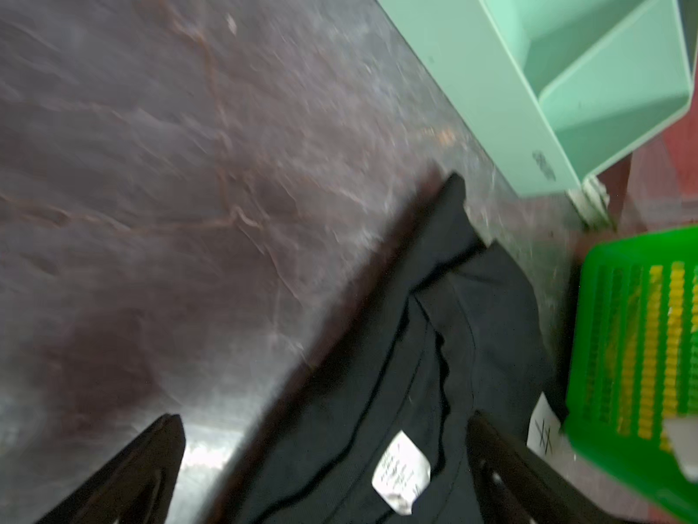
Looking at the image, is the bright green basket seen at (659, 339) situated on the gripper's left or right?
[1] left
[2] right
[2] right
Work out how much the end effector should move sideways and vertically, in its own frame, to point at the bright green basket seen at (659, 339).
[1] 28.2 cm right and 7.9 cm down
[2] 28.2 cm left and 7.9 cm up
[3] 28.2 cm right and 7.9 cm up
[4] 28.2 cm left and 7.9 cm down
[1] 28.2 cm right and 7.9 cm down
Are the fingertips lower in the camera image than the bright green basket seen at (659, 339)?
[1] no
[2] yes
[2] yes
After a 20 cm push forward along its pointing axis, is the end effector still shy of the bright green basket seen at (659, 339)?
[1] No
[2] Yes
[1] No
